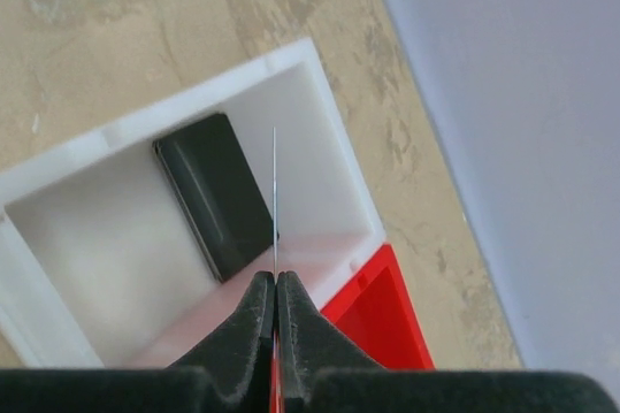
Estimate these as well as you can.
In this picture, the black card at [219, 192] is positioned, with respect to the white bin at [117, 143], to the right.
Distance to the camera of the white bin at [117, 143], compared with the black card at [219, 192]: closer.
